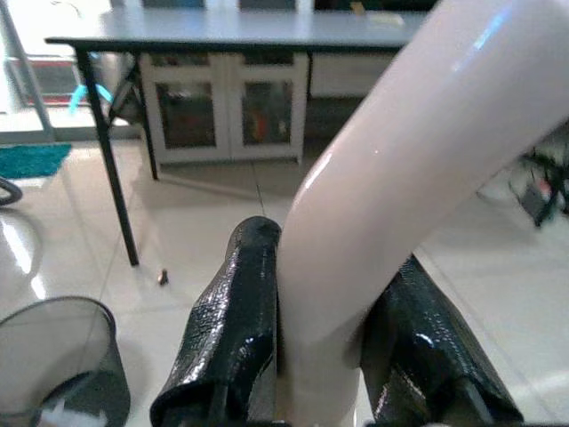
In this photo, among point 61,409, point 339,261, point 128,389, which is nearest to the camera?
point 339,261

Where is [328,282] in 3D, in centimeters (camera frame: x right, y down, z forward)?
(0.8, 1.2, 6.1)

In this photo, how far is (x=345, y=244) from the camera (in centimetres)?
5.8

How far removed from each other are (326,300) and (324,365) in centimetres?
1.7

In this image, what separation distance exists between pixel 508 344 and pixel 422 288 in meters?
1.018

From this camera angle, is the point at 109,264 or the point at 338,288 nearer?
the point at 338,288

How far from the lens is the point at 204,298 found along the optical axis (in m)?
0.062

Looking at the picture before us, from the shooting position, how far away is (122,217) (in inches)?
37.68

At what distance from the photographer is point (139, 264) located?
41.44 inches

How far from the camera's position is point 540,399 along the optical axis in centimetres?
78.7

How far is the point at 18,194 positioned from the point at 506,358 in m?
1.483

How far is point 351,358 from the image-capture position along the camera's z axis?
0.236ft

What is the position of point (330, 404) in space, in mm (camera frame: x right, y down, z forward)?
(11, 45, 82)

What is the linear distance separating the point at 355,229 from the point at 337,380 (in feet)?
0.123

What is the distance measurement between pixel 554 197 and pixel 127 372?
4.433 feet

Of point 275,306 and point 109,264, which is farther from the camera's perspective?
point 109,264

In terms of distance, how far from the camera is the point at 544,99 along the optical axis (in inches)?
2.38

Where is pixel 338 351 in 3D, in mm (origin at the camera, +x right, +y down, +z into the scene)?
(11, 28, 69)

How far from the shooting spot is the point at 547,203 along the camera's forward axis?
3.882 feet

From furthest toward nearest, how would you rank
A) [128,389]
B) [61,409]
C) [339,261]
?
[128,389] → [61,409] → [339,261]

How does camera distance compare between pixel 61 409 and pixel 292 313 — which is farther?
pixel 61 409

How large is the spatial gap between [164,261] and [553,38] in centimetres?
110.1

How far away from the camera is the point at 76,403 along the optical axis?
1.908ft
